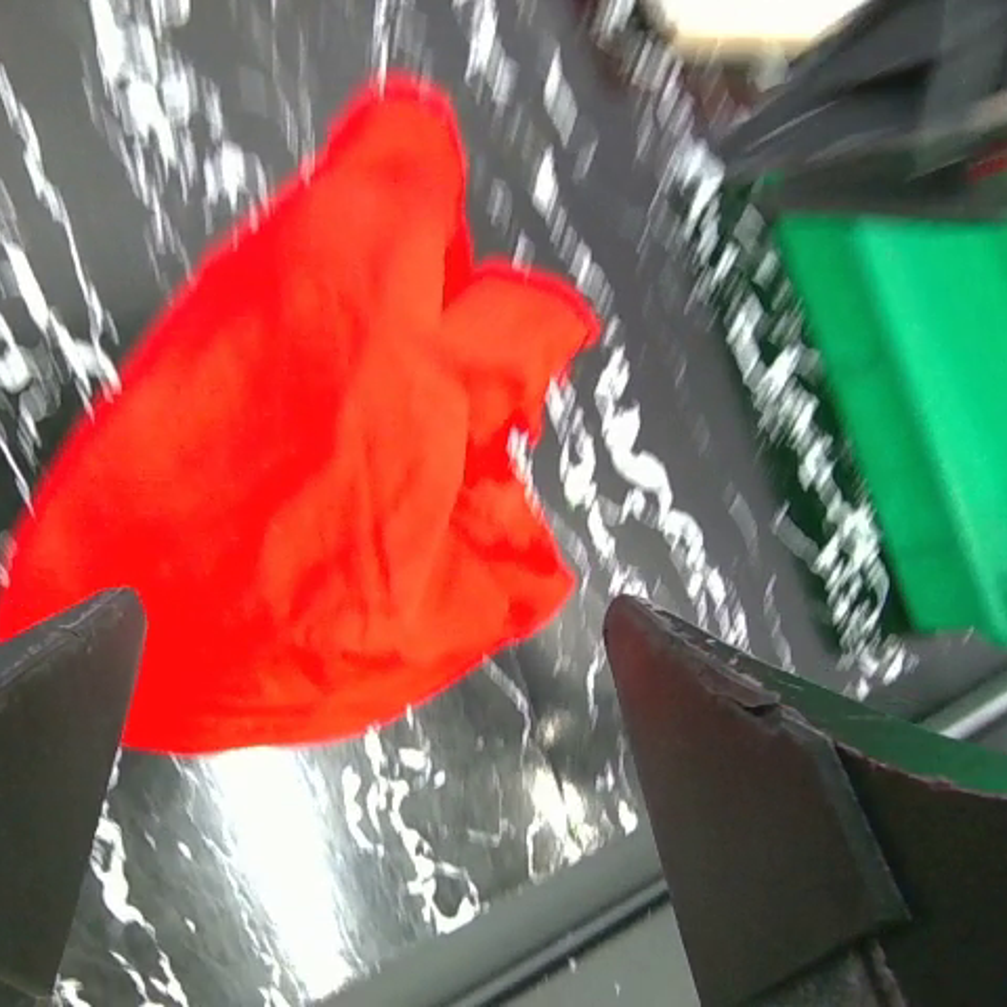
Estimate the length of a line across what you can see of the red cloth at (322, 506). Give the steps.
Real span ≈ 27.9 cm
Opposite edges: (127, 743), (518, 269)
Span in pixels = √((518 − 127)² + (743 − 269)²) = 614 px
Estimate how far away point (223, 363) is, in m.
0.352
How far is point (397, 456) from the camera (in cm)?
33.6
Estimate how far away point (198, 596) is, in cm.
33.5
